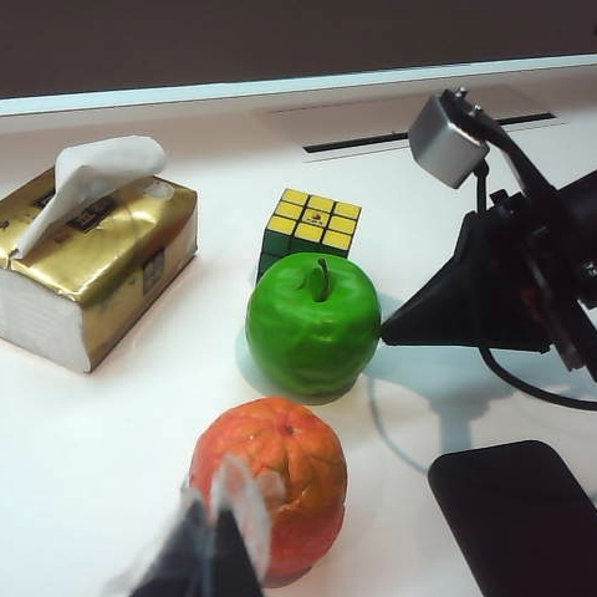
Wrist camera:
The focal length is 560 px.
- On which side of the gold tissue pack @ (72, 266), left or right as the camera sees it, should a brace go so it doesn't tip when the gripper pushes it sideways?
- Left
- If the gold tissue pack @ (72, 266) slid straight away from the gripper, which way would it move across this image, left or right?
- Left
